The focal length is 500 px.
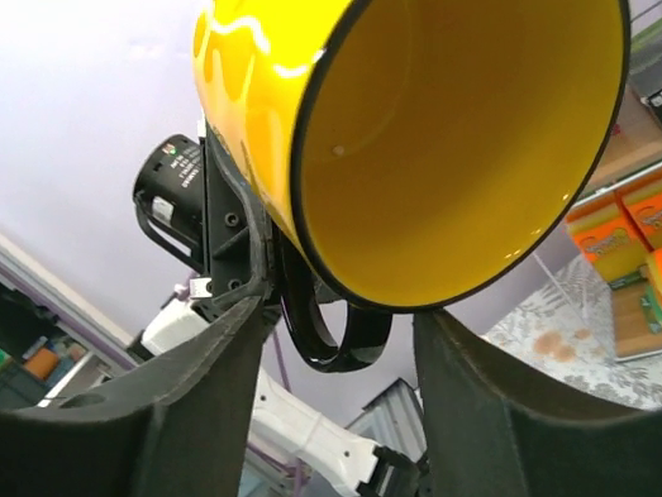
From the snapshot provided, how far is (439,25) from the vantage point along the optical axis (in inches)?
5.67

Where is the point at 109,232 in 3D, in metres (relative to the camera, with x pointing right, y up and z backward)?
(-0.357, 0.027, -0.806)

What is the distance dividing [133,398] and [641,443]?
6.5 centimetres

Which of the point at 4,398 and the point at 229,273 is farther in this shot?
the point at 4,398

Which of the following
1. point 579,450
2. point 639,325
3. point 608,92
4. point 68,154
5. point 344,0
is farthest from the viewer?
point 68,154

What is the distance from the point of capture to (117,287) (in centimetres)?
83.5

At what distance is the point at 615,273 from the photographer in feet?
2.255

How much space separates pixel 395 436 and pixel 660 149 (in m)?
0.597

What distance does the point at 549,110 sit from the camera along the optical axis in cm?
12.7

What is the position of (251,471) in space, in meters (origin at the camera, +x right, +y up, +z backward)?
(-0.152, -0.425, -0.954)

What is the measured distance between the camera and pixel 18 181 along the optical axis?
768 mm

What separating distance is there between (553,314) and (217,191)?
27.42 inches

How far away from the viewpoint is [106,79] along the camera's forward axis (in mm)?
738

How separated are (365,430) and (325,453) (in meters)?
0.350

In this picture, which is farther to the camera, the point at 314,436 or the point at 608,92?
the point at 314,436

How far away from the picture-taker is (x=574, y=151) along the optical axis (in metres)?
0.121

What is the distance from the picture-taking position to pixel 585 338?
0.699m

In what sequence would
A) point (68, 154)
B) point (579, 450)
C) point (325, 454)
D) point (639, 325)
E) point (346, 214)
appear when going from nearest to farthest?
point (579, 450)
point (346, 214)
point (325, 454)
point (639, 325)
point (68, 154)

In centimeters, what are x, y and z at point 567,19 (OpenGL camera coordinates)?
(5.5, 5.3, -11.2)

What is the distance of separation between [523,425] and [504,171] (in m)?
0.094

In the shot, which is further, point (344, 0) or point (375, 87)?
point (375, 87)

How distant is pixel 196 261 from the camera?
343mm

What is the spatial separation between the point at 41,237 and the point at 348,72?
2.617ft
